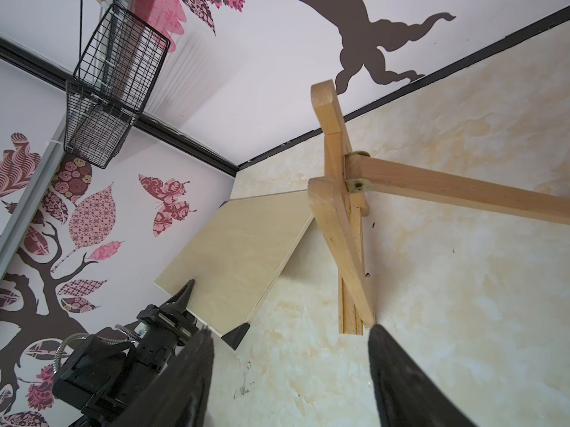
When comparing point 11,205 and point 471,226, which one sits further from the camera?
point 11,205

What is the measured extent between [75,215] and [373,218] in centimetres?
71.0

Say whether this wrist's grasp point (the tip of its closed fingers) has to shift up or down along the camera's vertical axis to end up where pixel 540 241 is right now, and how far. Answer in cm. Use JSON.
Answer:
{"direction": "up", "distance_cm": 2.1}

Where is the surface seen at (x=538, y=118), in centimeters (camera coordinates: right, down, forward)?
(28.9, -10.1, 26.2)

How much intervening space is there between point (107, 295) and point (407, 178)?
76.7 cm

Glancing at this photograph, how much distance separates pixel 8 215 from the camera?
21.21 inches

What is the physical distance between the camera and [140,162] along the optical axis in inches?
28.14

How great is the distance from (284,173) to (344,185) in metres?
0.47

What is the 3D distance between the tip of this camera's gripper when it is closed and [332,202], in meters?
0.07

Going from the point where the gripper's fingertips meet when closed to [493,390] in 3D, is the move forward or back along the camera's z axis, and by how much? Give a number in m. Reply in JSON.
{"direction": "forward", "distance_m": 0.131}

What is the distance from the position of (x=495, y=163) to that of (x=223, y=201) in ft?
2.50

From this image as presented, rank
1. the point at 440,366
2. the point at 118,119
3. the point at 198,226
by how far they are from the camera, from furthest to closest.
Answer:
the point at 198,226, the point at 118,119, the point at 440,366

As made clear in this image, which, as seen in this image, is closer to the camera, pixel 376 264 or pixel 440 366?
pixel 440 366

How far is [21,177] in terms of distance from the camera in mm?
554

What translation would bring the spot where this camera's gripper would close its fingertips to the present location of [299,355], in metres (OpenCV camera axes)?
(0.021, 0.174, 0.313)

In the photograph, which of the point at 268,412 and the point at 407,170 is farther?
the point at 268,412

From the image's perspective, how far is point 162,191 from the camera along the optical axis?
74.8cm

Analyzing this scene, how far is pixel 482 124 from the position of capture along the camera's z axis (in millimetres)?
303

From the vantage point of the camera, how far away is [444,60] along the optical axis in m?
0.39

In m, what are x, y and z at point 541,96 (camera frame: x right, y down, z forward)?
(0.297, -0.126, 0.265)

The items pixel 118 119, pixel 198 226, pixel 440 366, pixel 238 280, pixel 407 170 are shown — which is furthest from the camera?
pixel 198 226

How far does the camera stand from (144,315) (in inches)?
17.42

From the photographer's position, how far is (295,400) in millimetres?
387

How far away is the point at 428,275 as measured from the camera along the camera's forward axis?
299mm

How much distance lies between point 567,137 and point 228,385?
25.71 inches

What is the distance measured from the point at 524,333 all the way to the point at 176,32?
65.1 cm

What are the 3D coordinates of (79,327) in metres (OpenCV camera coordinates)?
(-0.506, 0.262, 0.610)
